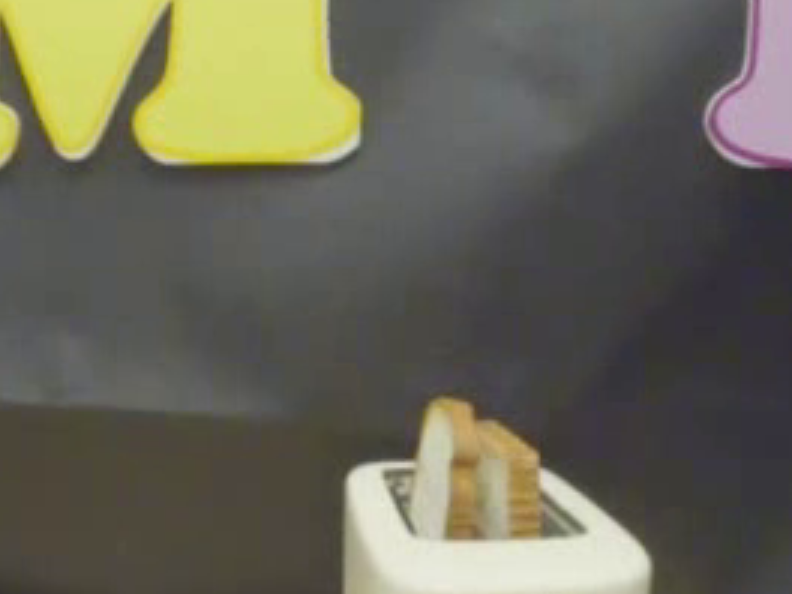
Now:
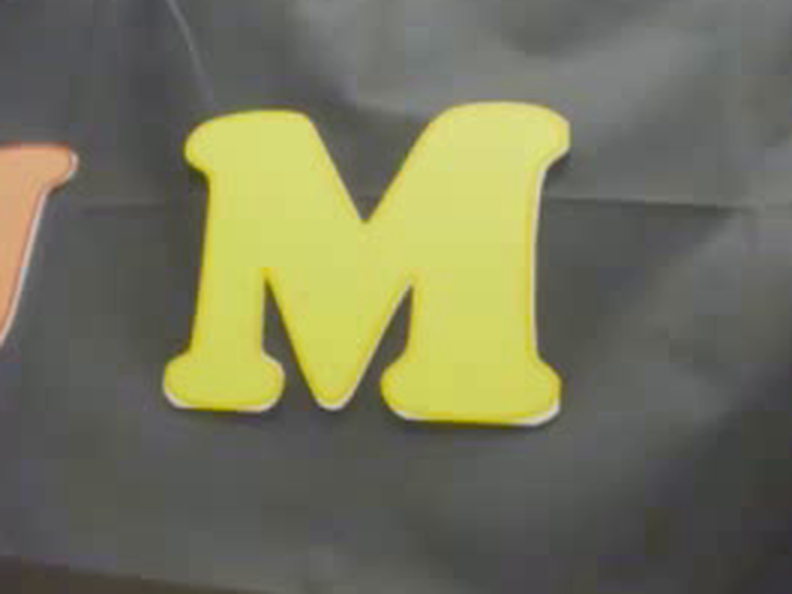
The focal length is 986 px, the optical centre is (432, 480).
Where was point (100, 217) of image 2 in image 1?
out of view
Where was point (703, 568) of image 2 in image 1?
[554, 350]
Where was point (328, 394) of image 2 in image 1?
[71, 141]
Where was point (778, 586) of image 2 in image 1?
[653, 376]
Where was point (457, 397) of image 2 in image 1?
[228, 131]
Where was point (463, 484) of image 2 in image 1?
[240, 246]
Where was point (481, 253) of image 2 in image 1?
out of view
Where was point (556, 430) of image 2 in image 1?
[356, 169]
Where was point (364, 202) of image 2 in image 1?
out of view
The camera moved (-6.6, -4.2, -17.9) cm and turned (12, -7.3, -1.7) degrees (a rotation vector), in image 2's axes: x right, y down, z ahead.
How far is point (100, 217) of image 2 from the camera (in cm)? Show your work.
In image 1: out of view, so can't triangulate
Depth by eye: about 89.0 cm
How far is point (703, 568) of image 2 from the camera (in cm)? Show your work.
In image 1: (554, 350)
Lens distortion: too large to triangulate
Depth by eye: about 76.8 cm
